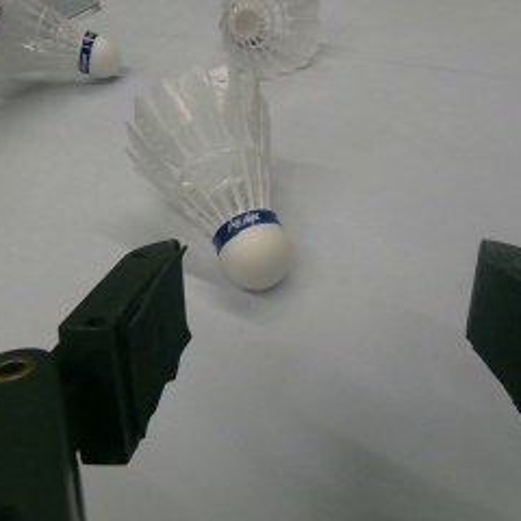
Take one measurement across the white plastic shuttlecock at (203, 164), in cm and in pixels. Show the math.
Actual span ≈ 7.2 cm
Opposite edges: (188, 71), (219, 261)
Apparent span = √((219 − 188)² + (261 − 71)²) = 193 px
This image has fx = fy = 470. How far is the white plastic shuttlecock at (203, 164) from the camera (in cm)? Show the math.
Depth = focal length × actual span / apparent span = 470 × 7.2 / 193 = 17.5 cm
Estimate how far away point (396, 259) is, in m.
0.18
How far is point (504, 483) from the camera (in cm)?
12.2
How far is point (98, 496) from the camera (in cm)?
13.0
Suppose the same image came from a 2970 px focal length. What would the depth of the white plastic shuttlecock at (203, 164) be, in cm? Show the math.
Depth = focal length × actual span / apparent span = 2970 × 7.2 / 193 = 110.8 cm
